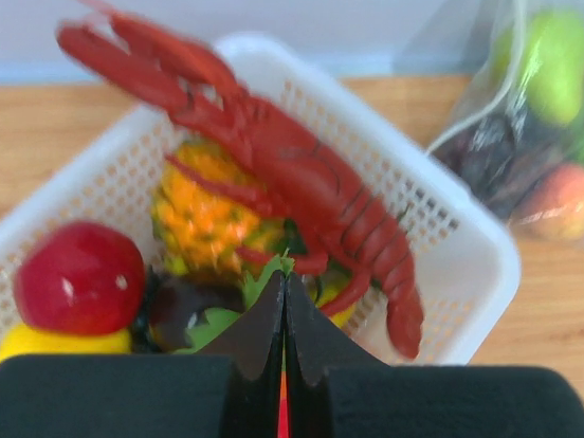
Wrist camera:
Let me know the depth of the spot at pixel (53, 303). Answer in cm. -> Its depth is about 22.9 centimeters.
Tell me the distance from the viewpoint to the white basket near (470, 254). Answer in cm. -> It's about 28.1 centimeters away.
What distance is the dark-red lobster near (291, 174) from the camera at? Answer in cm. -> Roughly 23.4 centimeters.
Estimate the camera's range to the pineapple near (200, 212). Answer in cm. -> Approximately 26.1 centimeters.
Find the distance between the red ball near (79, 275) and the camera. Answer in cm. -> Close to 23.1 centimeters.
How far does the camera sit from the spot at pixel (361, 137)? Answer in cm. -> It's roughly 29.2 centimeters from the lens.
